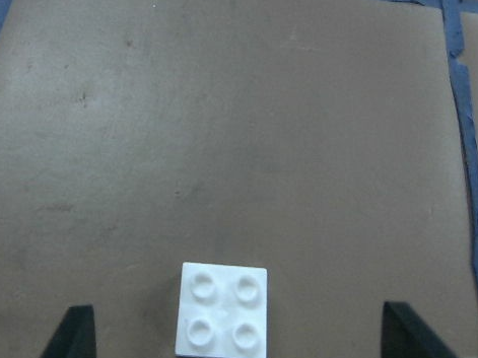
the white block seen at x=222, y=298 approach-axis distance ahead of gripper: 9mm
